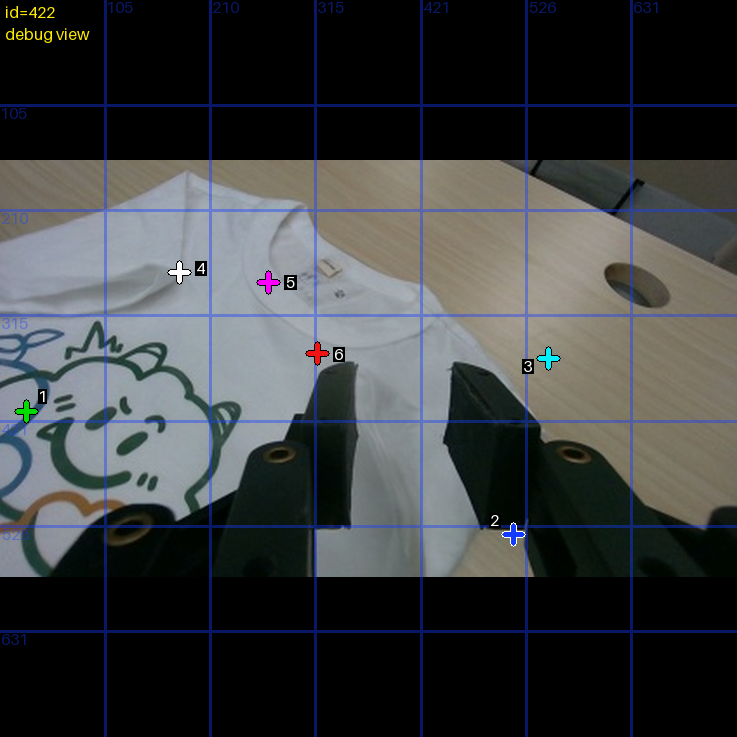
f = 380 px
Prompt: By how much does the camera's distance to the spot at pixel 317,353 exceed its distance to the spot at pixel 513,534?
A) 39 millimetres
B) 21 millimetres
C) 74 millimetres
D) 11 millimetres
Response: A

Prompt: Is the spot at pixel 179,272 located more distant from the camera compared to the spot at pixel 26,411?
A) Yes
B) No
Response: A

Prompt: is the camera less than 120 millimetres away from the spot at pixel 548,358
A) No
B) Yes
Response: A

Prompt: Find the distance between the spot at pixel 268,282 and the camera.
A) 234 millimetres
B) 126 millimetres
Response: A

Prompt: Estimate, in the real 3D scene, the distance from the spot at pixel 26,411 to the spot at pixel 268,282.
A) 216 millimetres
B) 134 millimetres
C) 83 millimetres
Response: B

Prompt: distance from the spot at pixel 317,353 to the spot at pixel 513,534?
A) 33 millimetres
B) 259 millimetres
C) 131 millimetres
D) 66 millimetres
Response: C

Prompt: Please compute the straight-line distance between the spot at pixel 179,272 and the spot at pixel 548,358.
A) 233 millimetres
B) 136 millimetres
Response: A

